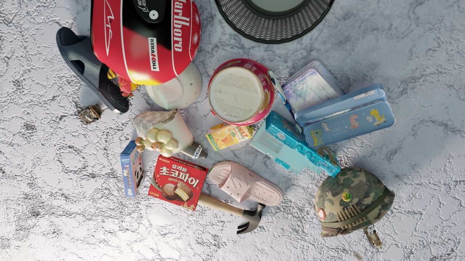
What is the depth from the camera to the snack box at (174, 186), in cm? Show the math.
Opposite edges: (153, 173), (201, 189)
Actual size across the view ≈ 15.5 cm
Size in the image = √((201 - 153)² + (189 - 173)²) = 51 px
Focal length ≈ 330 px
Depth = focal length × actual size / size in the image = 330 × 15.5 / 51 = 100.3 cm
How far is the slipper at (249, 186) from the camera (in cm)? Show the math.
Opposite edges: (212, 166), (277, 204)
Actual size across the view ≈ 22.5 cm
Size in the image = √((277 - 212)² + (204 - 166)²) = 75 px
Depth = focal length × actual size / size in the image = 330 × 22.5 / 75 = 99.0 cm
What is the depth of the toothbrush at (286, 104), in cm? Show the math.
Opposite edges: (269, 70), (301, 133)
Actual size across the view ≈ 17.9 cm
Size in the image = √((301 - 269)² + (133 - 70)²) = 71 px
Depth = focal length × actual size / size in the image = 330 × 17.9 / 71 = 83.2 cm
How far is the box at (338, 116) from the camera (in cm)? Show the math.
Opposite edges: (302, 132), (389, 104)
Actual size across the view ≈ 21.5 cm
Size in the image = √((389 - 302)² + (132 - 104)²) = 91 px
Depth = focal length × actual size / size in the image = 330 × 21.5 / 91 = 78.0 cm
